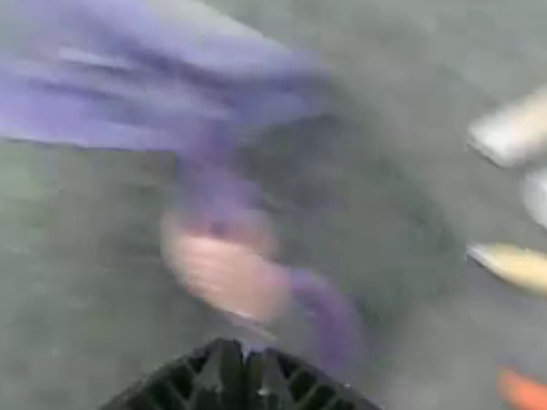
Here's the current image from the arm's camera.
<question>If I'm looking through this camera, how far away is the surface at column 513, row 97?</question>
<answer>321 millimetres.</answer>
<question>So how far away from us is the surface at column 498, row 394 in this picture?</question>
<answer>269 millimetres.</answer>
<question>how far away is the surface at column 376, row 268 from the camera in this shot</question>
<answer>289 millimetres.</answer>
<question>How far is the surface at column 376, row 268 away from the surface at column 498, row 394?</question>
<answer>59 millimetres.</answer>
